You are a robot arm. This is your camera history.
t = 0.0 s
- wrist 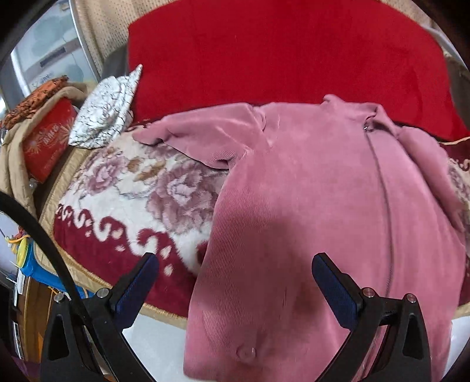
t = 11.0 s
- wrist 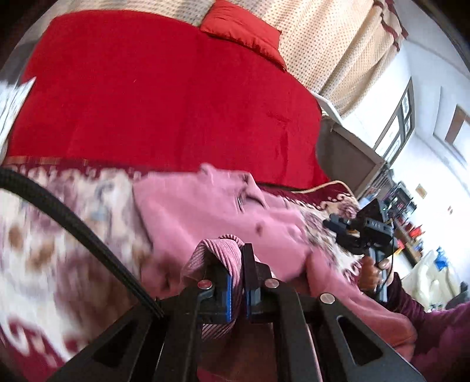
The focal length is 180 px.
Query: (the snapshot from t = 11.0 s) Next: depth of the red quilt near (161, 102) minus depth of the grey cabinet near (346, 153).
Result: -21.7 inches
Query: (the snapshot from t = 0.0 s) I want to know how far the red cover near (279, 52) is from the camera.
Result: 14.7 inches
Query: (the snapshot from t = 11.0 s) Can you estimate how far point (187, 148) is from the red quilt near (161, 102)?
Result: 6.3 inches
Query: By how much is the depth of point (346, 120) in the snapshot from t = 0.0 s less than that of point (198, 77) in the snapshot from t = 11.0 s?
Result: 7.0 inches
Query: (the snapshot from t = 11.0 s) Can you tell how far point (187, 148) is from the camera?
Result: 19.6 inches
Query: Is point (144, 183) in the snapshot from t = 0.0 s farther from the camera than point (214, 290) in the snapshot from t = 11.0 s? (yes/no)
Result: yes
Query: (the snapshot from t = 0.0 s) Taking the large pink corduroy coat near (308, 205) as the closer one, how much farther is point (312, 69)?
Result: 6.2 inches
